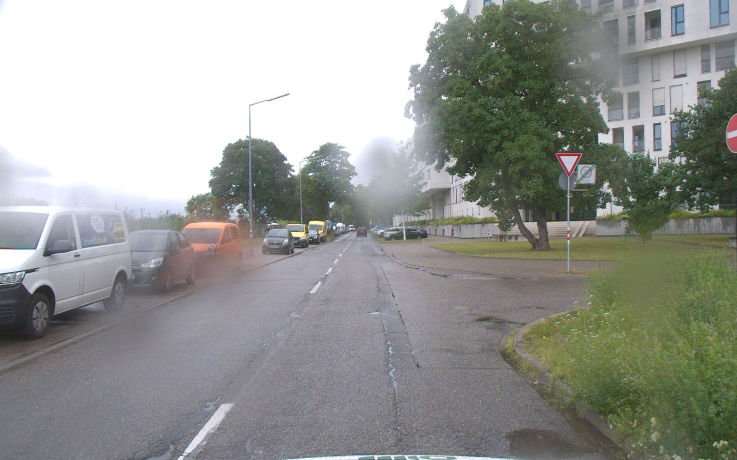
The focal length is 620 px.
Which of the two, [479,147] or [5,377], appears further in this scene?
[479,147]

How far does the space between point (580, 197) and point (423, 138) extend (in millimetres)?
8383

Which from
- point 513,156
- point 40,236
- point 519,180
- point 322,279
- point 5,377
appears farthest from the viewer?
point 519,180

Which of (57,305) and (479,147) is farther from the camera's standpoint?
(479,147)

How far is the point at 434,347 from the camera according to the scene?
8115 mm

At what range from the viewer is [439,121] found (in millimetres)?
28908

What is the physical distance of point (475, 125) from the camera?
2983 centimetres

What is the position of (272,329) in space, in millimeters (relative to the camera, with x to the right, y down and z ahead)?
(-1568, 1520, 9536)

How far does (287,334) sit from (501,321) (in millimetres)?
3560

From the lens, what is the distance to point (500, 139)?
2839 centimetres

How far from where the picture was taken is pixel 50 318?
31.5ft

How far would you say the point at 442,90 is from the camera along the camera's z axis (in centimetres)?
3086

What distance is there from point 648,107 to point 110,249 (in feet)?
175

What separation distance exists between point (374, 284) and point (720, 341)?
13455mm

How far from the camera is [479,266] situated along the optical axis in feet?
76.3

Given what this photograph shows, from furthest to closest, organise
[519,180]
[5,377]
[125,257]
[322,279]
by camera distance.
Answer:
1. [519,180]
2. [322,279]
3. [125,257]
4. [5,377]

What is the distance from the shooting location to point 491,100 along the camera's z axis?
29.8m

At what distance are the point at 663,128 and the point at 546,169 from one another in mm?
31611

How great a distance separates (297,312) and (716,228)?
46.9 meters

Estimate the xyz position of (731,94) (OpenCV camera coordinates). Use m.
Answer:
(19.89, -7.05, 34.59)

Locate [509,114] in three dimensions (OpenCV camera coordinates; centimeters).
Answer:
(636, -505, 2926)

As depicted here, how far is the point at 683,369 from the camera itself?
3.63 metres

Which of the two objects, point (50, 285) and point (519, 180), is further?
point (519, 180)
